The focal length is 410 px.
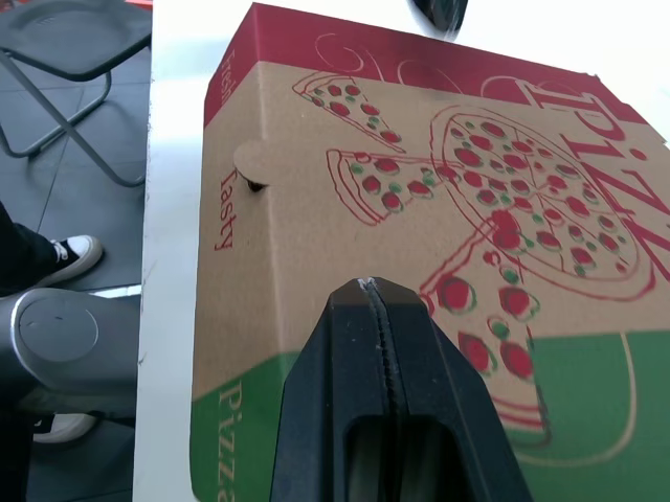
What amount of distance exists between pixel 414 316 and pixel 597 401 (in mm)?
75

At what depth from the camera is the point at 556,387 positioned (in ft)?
0.363

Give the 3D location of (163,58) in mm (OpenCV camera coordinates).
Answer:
(-155, -175, 367)

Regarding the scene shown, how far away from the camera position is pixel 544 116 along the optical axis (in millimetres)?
219

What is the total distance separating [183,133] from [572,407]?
0.298 m

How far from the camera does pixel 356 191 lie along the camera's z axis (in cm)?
13.7

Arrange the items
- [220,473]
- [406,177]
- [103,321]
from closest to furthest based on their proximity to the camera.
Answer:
1. [220,473]
2. [406,177]
3. [103,321]

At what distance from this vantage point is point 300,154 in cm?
14.2

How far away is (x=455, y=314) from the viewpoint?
11.7 cm

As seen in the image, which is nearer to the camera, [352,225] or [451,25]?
[352,225]

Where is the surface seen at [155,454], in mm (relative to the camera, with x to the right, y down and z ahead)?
(-80, 89, 180)

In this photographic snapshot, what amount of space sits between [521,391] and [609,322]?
0.055m

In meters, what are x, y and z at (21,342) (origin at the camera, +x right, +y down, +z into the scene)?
(-0.227, 0.065, 0.294)

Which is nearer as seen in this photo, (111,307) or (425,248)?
(425,248)

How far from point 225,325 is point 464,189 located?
10.2 centimetres

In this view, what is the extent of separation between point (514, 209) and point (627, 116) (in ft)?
0.504

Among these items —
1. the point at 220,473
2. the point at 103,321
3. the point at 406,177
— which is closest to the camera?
the point at 220,473

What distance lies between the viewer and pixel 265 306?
110 mm

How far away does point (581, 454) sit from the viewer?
10.2cm

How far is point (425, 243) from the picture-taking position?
131 millimetres

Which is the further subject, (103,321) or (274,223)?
(103,321)

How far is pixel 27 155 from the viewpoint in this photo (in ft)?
4.165

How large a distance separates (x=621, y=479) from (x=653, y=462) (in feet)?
0.049
